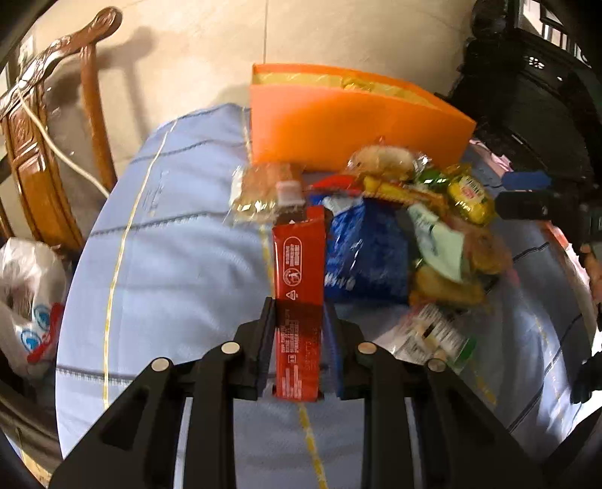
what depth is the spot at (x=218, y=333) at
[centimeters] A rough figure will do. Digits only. 16
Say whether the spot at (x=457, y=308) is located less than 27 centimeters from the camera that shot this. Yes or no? yes
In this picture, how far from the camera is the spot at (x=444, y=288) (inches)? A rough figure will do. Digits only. 6
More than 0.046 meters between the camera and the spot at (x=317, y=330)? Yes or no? yes
